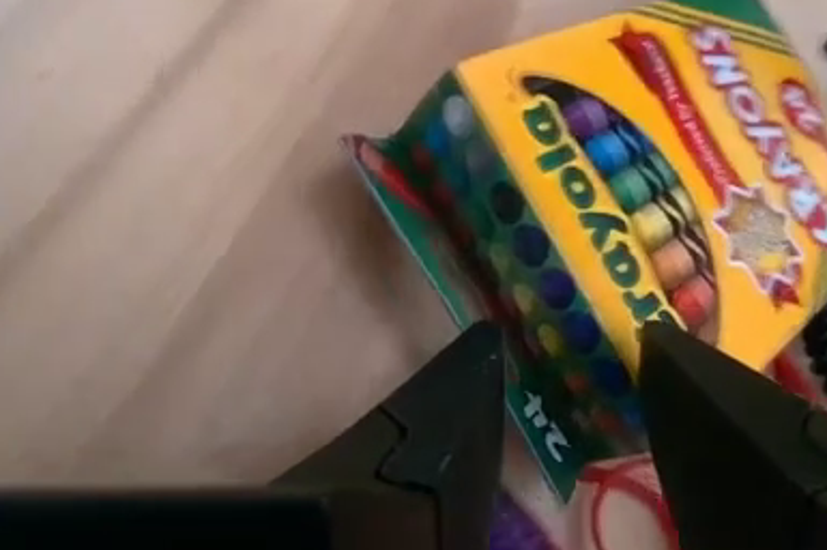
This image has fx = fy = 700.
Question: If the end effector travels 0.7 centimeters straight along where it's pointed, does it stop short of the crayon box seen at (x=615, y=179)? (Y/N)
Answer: Y

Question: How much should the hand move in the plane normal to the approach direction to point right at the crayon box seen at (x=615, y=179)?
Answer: right by 0.7 centimeters, up by 2.4 centimeters

